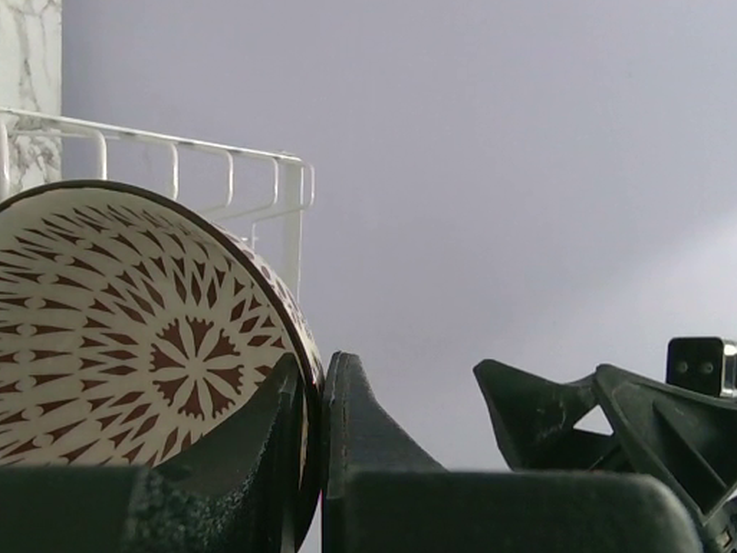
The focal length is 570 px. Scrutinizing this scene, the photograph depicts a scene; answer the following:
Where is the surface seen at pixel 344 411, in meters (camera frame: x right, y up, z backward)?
(-0.004, -0.024, -0.100)

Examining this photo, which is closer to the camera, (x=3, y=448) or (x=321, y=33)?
(x=3, y=448)

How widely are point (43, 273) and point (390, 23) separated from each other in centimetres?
55.2

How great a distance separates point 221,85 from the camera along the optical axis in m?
0.59

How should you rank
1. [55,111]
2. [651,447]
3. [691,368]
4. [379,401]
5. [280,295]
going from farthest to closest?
[379,401] > [55,111] > [691,368] > [651,447] > [280,295]

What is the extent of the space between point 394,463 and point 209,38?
1.970 feet

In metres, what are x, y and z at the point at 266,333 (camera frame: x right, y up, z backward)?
(-0.030, -0.017, -0.162)

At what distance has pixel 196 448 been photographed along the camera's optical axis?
3.26 inches

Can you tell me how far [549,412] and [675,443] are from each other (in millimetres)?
98

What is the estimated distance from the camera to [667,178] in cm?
68.8

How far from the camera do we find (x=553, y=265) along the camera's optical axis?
66.8 cm

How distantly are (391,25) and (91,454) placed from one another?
0.57 meters

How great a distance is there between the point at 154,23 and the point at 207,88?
8.1 cm

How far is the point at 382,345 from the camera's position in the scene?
63.8 cm

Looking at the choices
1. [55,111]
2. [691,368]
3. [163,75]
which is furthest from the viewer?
[163,75]

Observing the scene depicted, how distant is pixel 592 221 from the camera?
67.4 cm

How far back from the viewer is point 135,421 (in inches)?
6.90

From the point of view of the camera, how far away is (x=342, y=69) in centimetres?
61.6

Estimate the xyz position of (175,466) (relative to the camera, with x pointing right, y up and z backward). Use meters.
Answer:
(-0.026, -0.026, -0.075)

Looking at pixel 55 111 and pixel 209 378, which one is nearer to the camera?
pixel 209 378

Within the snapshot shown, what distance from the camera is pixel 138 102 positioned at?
573 mm

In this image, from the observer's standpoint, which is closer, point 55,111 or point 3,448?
point 3,448

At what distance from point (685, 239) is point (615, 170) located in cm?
12.5
